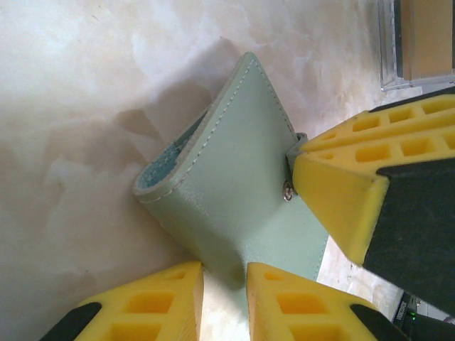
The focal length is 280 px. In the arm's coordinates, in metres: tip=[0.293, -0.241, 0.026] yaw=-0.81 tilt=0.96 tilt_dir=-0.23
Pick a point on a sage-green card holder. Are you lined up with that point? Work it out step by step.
Sage-green card holder: pixel (227, 192)
Going straight down, the gripper lands at: (225, 274)
Gap right in the image ≈ -0.005 m
Gap up in the image ≈ 0.028 m
Image right, in the arm's axes = (cos(yaw), sin(yaw)) = (cos(-0.81), sin(-0.81)) = (0.689, -0.724)
Image up, in the arm's axes = (-sin(yaw), cos(yaw)) = (0.724, 0.689)
Move = gap right × image right + gap up × image up = -0.005 × (0.689, -0.724) + 0.028 × (0.724, 0.689) = (0.017, 0.023) m
Goal = tip + move = (0.293, -0.241) + (0.017, 0.023) = (0.310, -0.218) m
Length of the move = √(0.017² + 0.023²) = 0.029 m
Lined up (within 0.02 m)? 0.029 ≥ 0.02, so no
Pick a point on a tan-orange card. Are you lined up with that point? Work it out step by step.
Tan-orange card: pixel (426, 36)
Going straight down, the gripper lands at: (225, 274)
Gap right in the image ≈ 0.249 m
Gap up in the image ≈ 0.165 m
Image right, in the arm's axes = (cos(yaw), sin(yaw)) = (cos(-0.81), sin(-0.81)) = (0.689, -0.724)
Image up, in the arm's axes = (-sin(yaw), cos(yaw)) = (0.724, 0.689)
Move = gap right × image right + gap up × image up = 0.249 × (0.689, -0.724) + 0.165 × (0.724, 0.689) = (0.291, -0.067) m
Goal = tip + move = (0.293, -0.241) + (0.291, -0.067) = (0.584, -0.308) m
Length of the move = √(0.291² + (-0.067)²) = 0.299 m
Lined up (within 0.02 m)? 0.299 ≥ 0.02, so no
